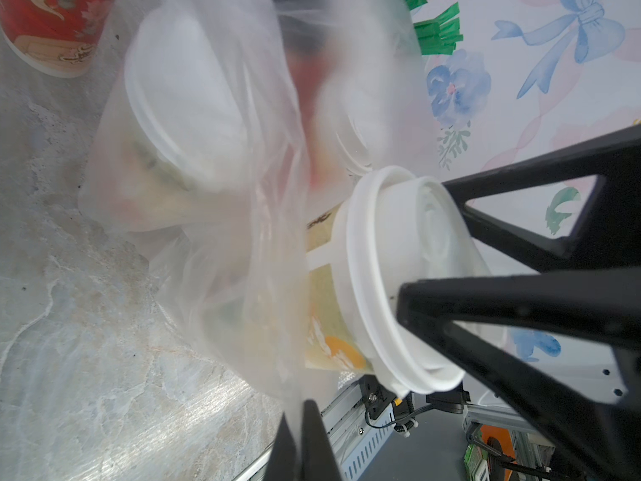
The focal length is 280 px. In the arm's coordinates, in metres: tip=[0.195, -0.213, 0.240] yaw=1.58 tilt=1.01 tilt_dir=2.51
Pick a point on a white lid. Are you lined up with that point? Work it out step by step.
White lid: at (187, 142)
Where the gripper would land if lowered straight down: (133, 364)
Gap right in the picture: about -0.036 m, ignoring height (the point only appears right of the landing spot because of the viewpoint)
Gap up in the picture: about 0.098 m
Picture right, in the arm's axes = (cos(yaw), sin(yaw)) = (cos(1.58), sin(1.58)) = (-0.009, 1.000)
Picture up, in the arm's axes = (-sin(yaw), cos(yaw)) = (-1.000, -0.009)
Move = gap right * picture right + gap up * picture up = -0.036 * (-0.009, 1.000) + 0.098 * (-1.000, -0.009) = (-0.098, -0.037) m
Target = tip + move = (0.195, -0.213) + (-0.098, -0.037) = (0.097, -0.250) m
Length of the move = sqrt((-0.098)^2 + (-0.037)^2) = 0.105 m
Lined up (within 0.02 m)? 0.105 >= 0.02, so no
